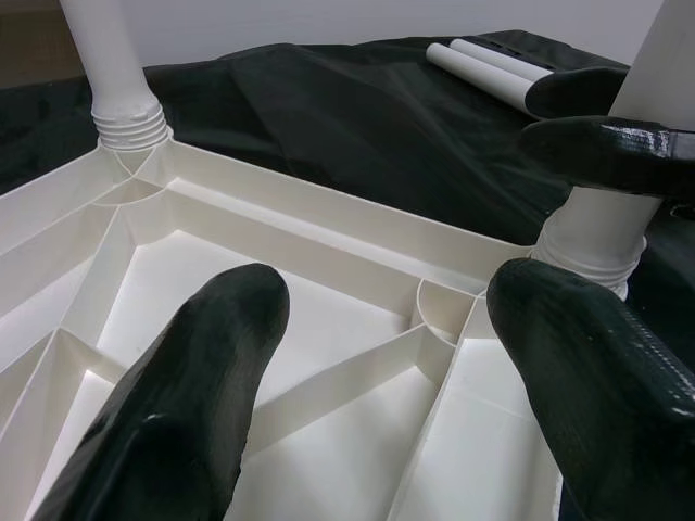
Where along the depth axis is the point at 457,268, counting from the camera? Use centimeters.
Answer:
26.2 cm
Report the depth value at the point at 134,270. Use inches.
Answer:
10.9 in
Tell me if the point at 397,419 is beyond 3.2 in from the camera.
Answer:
Yes
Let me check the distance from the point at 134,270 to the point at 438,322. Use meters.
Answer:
0.188 m
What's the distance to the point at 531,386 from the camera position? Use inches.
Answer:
3.3 in
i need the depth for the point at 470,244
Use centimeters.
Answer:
25.0 cm
